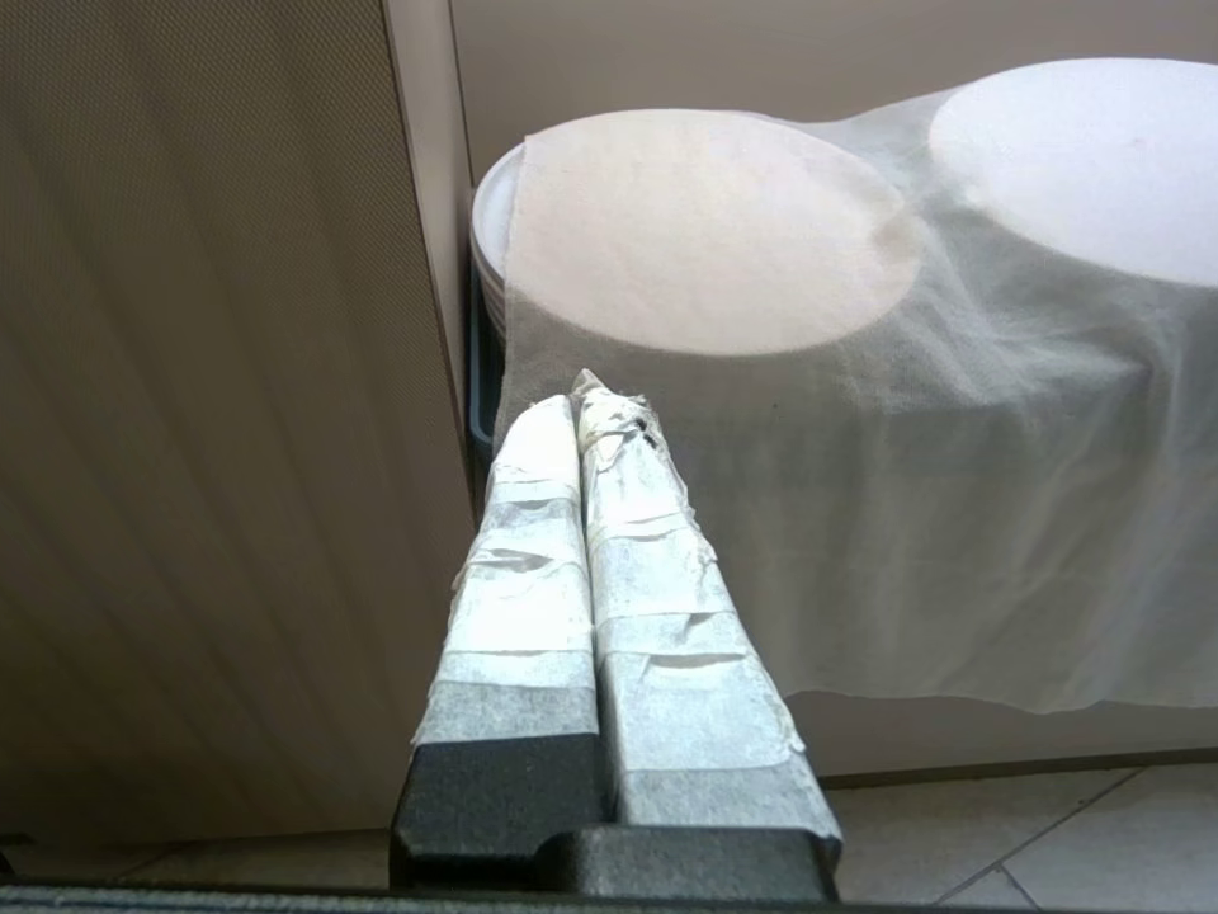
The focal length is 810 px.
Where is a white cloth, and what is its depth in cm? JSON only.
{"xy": [999, 477], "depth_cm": 40.2}
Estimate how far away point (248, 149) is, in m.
0.259
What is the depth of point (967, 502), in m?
0.413
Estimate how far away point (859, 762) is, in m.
0.651
